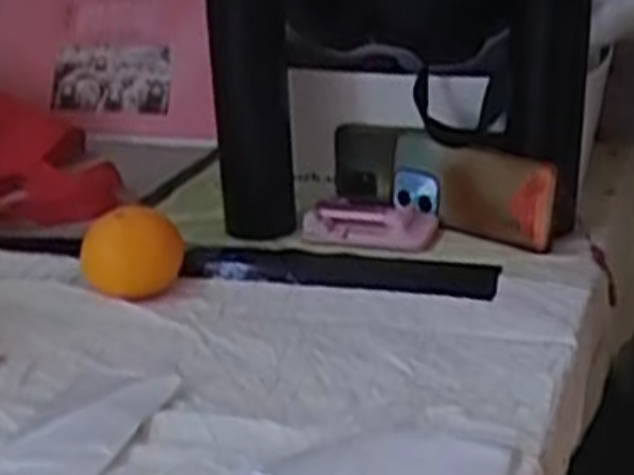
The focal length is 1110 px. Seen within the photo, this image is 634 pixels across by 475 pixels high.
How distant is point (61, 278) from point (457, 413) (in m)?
0.329

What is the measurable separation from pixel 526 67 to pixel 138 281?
1.105 feet

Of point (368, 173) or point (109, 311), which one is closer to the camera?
point (109, 311)

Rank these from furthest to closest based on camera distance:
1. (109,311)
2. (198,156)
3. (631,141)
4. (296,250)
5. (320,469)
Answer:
1. (198,156)
2. (631,141)
3. (296,250)
4. (109,311)
5. (320,469)

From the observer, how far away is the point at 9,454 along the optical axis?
2.094ft

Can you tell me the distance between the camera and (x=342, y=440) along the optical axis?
0.629m

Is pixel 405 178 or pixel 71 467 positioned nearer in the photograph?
pixel 71 467

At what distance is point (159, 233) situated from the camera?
0.813 meters

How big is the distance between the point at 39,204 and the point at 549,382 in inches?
20.77

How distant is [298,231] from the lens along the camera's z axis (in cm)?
91.1

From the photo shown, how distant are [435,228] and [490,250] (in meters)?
0.048

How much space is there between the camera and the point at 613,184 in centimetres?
94.8

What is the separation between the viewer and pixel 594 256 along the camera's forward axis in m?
0.835

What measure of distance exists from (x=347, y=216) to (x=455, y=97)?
130mm

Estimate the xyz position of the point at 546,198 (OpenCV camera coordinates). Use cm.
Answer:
(17.6, -3.0, 84.9)

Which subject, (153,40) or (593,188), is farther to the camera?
(153,40)

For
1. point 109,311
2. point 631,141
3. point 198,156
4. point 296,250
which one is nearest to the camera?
point 109,311

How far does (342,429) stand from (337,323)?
133 millimetres

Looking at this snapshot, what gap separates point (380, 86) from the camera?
872 mm

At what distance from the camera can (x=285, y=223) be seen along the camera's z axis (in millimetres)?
935

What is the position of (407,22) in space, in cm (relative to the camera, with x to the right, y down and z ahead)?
(8.3, -19.7, 101.2)

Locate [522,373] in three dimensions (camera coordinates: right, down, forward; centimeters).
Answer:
(13.0, 8.6, 69.9)

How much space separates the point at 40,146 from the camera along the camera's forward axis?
3.544 feet
